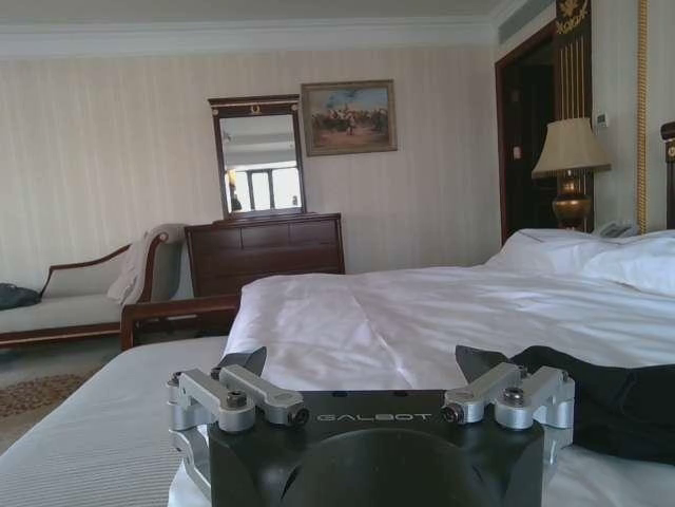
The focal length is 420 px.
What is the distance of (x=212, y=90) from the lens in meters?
3.44

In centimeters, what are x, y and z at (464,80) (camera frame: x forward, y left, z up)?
(371.6, -111.6, 160.0)

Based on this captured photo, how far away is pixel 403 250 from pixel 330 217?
2.996ft

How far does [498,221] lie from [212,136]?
2664mm

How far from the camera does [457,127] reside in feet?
12.29

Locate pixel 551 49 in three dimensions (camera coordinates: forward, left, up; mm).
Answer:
(3220, -1644, 1638)

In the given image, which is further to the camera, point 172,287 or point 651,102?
point 172,287

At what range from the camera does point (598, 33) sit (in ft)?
8.27

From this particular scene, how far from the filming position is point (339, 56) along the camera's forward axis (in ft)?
11.65

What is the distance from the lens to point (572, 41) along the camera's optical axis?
270.7 cm

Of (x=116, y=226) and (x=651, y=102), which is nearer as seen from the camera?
(x=651, y=102)

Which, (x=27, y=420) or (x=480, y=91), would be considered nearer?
(x=27, y=420)

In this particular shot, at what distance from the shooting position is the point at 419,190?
147.93 inches

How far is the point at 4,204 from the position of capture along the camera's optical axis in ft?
10.83

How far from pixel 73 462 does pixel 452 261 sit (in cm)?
346.6

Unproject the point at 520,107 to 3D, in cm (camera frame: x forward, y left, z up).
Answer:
(362.6, -157.9, 133.1)

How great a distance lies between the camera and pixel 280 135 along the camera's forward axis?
350.0 centimetres

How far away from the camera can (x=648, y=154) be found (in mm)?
2254

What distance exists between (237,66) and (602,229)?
2958 millimetres

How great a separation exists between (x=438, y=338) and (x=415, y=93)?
3.32 meters

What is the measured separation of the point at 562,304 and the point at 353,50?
3.26 m

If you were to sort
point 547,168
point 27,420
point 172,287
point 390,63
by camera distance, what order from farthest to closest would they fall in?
point 390,63
point 172,287
point 547,168
point 27,420

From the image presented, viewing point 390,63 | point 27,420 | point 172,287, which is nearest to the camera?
point 27,420
